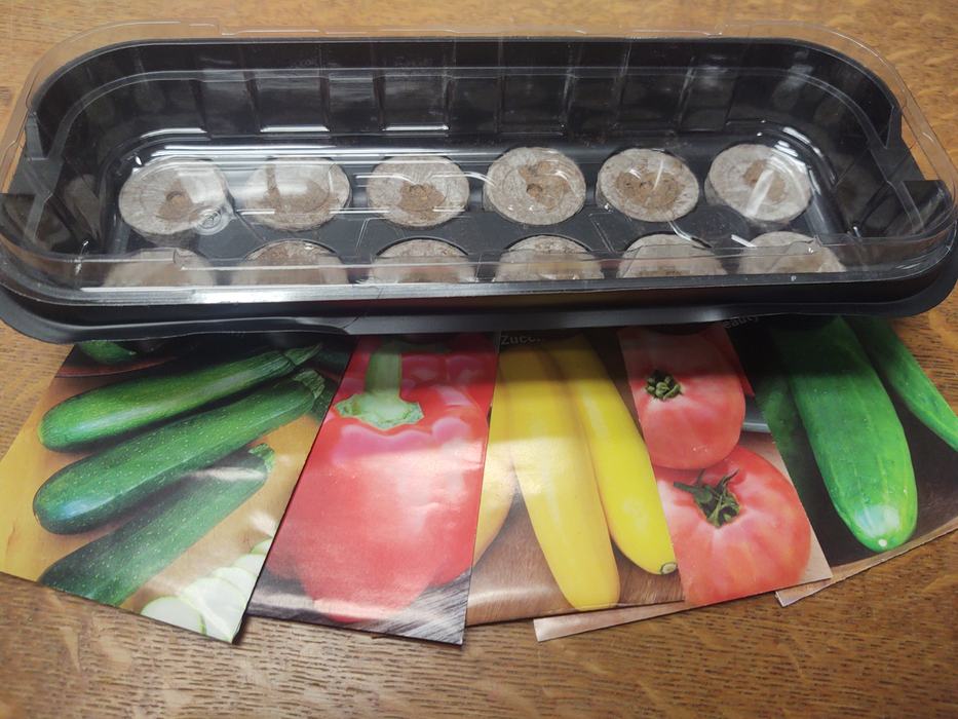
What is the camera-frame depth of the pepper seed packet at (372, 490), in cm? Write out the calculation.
Edge pixels: (395, 338), (354, 630)
Actual size across the line of sight ≈ 8.9 cm
Apparent size = √((395 − 354)² + (630 − 338)²) = 295 px
Focal length ≈ 750 px
Depth = focal length × actual size ÷ apparent size = 750 × 8.9 ÷ 295 = 22.6 cm
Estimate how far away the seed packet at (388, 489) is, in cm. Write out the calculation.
Edge pixels: (397, 338), (358, 630)
Actual size across the line of sight ≈ 8.9 cm
Apparent size = √((397 − 358)² + (630 − 338)²) = 295 px
Depth = focal length × actual size ÷ apparent size = 750 × 8.9 ÷ 295 = 22.6 cm
